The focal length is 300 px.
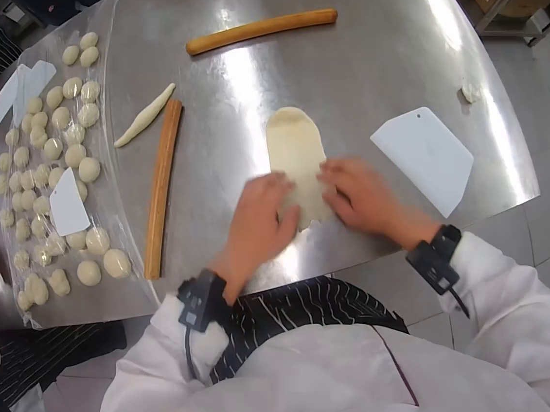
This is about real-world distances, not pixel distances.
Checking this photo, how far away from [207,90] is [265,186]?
23.5 centimetres

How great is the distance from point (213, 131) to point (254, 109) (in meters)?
0.079

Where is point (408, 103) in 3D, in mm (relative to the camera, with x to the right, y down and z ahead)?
(235, -184, 472)

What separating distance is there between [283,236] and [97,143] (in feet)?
1.347

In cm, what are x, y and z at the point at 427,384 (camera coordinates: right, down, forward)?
(12.1, 14.8, 19.0)

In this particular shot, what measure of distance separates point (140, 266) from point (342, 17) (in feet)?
1.962

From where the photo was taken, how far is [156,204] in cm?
47.1

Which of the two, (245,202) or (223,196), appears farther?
(223,196)

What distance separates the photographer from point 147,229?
46.9cm

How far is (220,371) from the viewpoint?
449 mm

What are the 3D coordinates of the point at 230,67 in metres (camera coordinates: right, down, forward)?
(-0.087, -0.255, 0.508)

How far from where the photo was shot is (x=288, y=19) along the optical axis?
470mm

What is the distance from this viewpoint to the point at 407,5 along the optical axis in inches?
19.31

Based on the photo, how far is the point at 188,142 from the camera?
500mm

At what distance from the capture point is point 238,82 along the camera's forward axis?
1.653 ft

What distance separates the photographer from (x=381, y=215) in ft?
1.202

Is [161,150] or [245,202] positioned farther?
[161,150]

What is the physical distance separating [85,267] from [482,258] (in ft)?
2.065

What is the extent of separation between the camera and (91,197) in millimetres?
495

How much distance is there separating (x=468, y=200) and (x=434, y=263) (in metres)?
0.232
